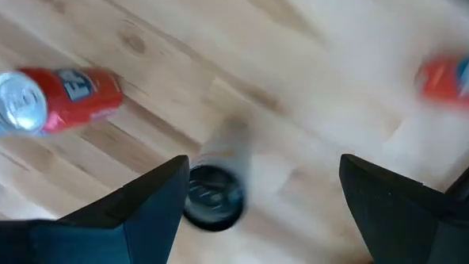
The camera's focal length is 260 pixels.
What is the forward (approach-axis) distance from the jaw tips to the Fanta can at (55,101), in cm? 12.2
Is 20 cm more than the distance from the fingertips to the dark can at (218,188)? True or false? true
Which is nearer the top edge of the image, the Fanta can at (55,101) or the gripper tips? the Fanta can at (55,101)
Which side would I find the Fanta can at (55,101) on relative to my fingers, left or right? left
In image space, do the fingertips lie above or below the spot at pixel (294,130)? below
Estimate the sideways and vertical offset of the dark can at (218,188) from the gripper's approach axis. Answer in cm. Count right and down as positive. (-2.9, 6.0)
